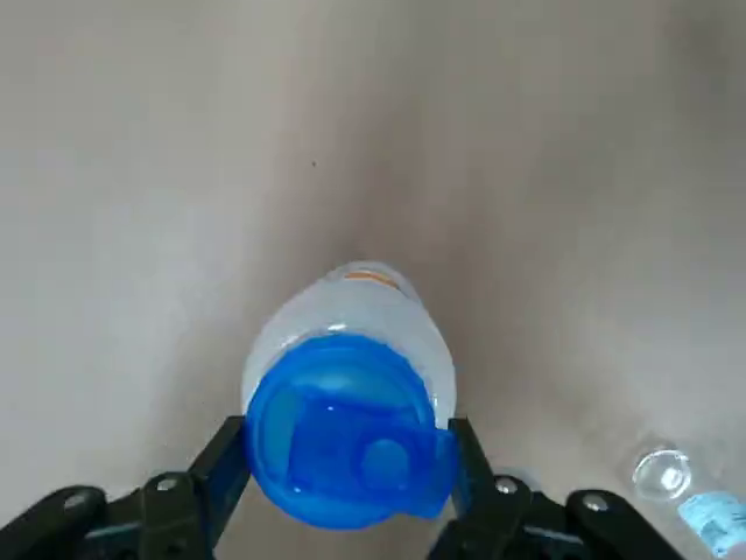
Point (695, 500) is 2.3 cm above the floor.
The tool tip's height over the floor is 25.5 cm.
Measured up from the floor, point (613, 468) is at 0.0 cm.
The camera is 40.0 cm above the floor.
